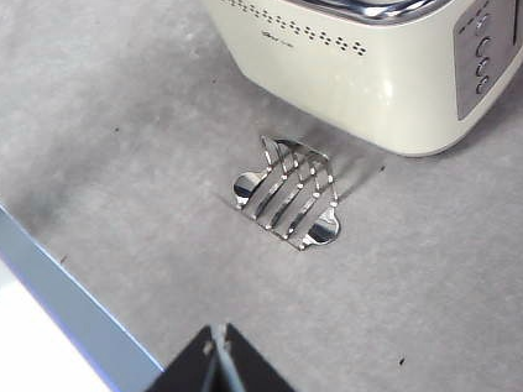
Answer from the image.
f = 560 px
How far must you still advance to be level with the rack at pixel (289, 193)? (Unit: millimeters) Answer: It's 375 millimeters.
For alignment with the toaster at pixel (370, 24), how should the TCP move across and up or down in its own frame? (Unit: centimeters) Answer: The in-plane displacement from the gripper axis to the toaster at pixel (370, 24) amounts to 8.9 centimeters to the right and 6.7 centimeters up.
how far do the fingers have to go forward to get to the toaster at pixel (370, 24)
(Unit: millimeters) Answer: 247 millimeters in the pointing direction.
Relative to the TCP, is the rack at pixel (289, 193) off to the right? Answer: yes
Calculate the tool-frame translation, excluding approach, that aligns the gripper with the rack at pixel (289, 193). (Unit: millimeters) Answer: The alignment correction needed for the rack at pixel (289, 193) in the gripper frame is 64 millimeters to the right and 77 millimeters down.
